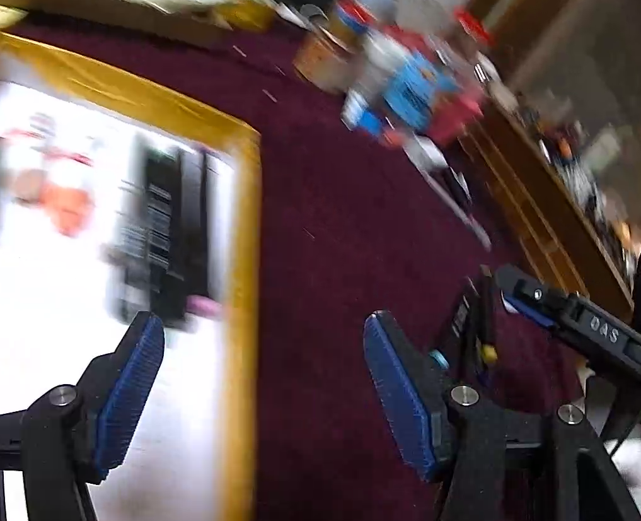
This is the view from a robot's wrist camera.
1. Which of point (517, 361) and point (426, 325) is at the front, depth-wise? Return JSON.
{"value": "point (426, 325)"}
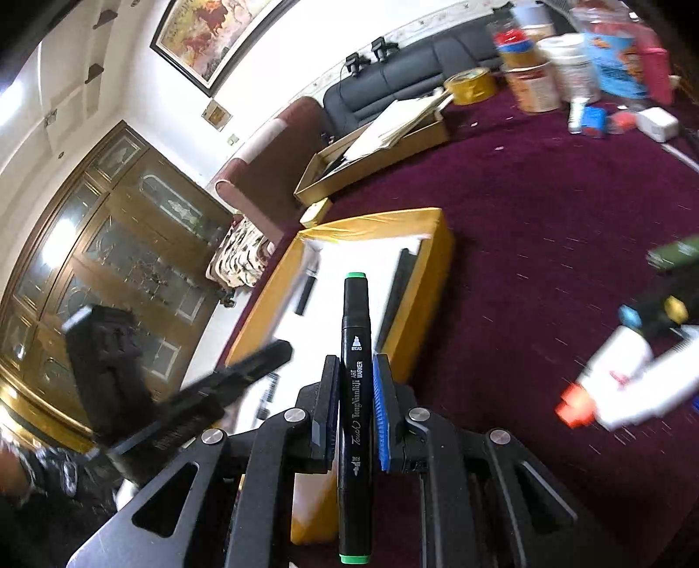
2. Which of the maroon tablecloth at (546, 219) and point (265, 415) is at the front, depth-wise? Return JSON.
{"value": "maroon tablecloth at (546, 219)"}
